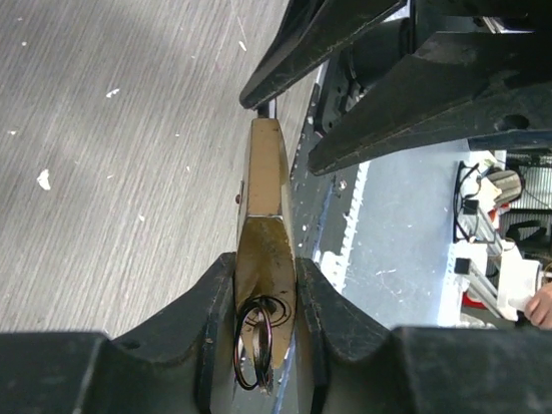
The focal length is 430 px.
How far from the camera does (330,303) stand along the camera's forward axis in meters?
0.098

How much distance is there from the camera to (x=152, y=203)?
27.6 cm

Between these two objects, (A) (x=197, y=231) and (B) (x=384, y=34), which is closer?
(A) (x=197, y=231)

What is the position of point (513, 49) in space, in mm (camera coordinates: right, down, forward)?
(71, -47, 130)

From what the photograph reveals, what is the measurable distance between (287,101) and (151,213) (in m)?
0.171

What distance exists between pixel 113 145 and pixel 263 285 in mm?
174

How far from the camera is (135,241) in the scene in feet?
0.875

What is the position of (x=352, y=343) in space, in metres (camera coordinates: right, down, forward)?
(0.013, 0.023, 0.073)

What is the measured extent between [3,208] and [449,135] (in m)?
0.202

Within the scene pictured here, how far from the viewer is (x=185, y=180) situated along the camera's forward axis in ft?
0.974

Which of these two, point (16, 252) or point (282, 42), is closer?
point (282, 42)

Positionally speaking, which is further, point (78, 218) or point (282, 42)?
point (78, 218)

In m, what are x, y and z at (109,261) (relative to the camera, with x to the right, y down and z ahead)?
(-0.098, 0.032, 0.253)

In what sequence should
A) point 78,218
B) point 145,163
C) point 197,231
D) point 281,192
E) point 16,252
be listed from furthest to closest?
point 197,231, point 145,163, point 78,218, point 16,252, point 281,192

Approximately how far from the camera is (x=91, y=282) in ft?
0.803

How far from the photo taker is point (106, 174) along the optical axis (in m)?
0.251

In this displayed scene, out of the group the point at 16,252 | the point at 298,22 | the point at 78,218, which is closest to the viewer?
the point at 298,22

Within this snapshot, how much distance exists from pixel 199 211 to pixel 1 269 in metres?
0.131

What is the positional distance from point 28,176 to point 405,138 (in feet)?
0.599

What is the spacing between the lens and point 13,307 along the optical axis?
21.2 cm

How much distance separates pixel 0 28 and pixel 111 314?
0.529 ft

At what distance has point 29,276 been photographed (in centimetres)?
21.8

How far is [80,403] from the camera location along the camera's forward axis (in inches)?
1.41
